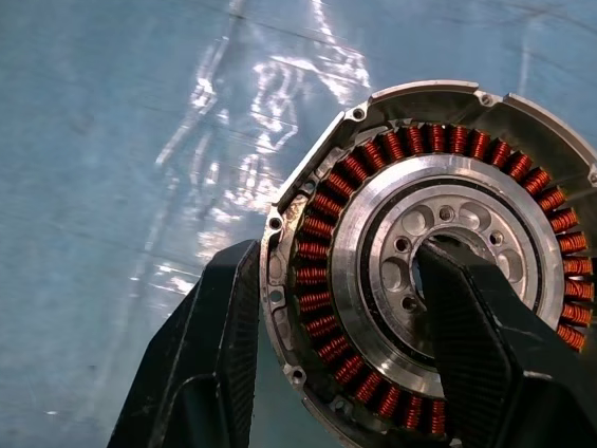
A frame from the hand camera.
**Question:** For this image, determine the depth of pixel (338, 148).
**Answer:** 4.3 inches

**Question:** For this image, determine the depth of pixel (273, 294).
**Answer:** 4.1 inches

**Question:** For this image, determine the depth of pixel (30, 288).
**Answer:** 4.5 inches

